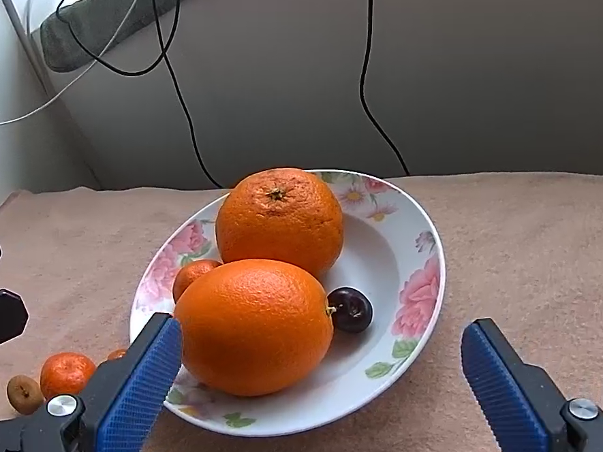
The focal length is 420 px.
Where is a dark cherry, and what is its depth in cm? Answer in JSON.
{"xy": [352, 312], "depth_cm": 20.3}
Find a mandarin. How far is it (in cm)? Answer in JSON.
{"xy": [66, 373], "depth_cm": 20.0}
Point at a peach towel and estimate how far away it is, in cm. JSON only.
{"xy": [555, 291], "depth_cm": 19.8}
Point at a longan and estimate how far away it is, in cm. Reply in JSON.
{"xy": [22, 393], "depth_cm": 20.4}
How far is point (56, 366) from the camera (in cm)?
20.2
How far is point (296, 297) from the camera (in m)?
0.171
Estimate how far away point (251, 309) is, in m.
0.164
